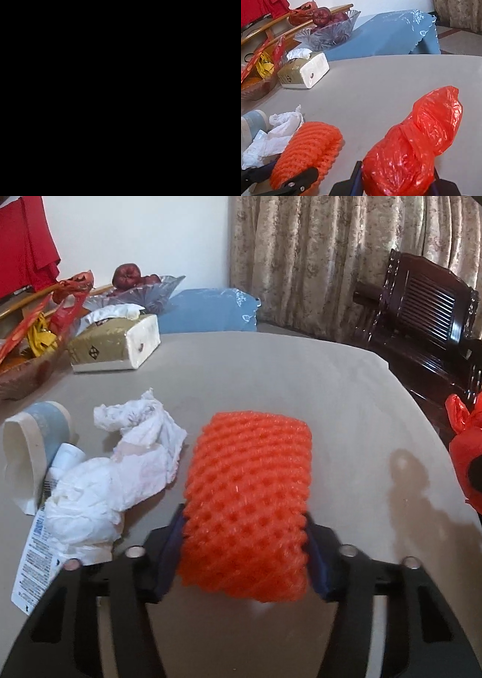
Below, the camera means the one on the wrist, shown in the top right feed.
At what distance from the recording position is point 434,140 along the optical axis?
0.343 feet

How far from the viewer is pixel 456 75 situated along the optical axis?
0.941 feet

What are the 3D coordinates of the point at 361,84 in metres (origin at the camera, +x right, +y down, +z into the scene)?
(0.001, -0.026, 0.357)

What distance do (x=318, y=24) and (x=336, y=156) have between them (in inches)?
21.50

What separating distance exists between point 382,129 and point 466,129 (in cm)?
10.8

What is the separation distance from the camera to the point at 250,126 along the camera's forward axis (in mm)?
287

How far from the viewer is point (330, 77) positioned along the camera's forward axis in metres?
0.433

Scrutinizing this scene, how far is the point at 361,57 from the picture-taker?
0.465m

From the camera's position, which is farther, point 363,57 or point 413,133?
point 363,57

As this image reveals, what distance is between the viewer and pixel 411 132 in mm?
105

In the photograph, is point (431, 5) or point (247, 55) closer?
point (247, 55)

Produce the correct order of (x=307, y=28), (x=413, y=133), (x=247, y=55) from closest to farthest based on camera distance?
(x=413, y=133), (x=307, y=28), (x=247, y=55)

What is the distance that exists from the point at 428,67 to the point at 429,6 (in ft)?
7.606

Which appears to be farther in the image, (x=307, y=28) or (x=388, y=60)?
(x=307, y=28)

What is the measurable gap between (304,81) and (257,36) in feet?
4.810

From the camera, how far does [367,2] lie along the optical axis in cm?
182.7

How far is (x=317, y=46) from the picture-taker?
62.5 cm

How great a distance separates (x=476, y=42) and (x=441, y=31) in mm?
518

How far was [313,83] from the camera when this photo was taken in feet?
1.416

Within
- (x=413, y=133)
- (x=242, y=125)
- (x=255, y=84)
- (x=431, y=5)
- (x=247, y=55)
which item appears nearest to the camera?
(x=413, y=133)

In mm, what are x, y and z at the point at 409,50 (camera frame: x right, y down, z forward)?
(184, -192, 704)

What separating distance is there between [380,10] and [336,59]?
1.676m

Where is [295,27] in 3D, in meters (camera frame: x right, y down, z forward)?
(-0.500, -0.524, 1.259)
